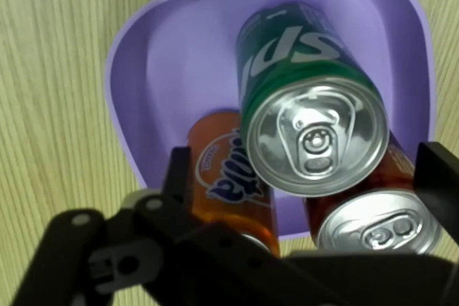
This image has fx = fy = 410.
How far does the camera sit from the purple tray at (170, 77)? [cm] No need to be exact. 26cm
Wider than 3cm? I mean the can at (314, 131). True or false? true
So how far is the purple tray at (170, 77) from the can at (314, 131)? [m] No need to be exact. 0.13m
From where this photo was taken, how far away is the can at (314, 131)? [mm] 153mm
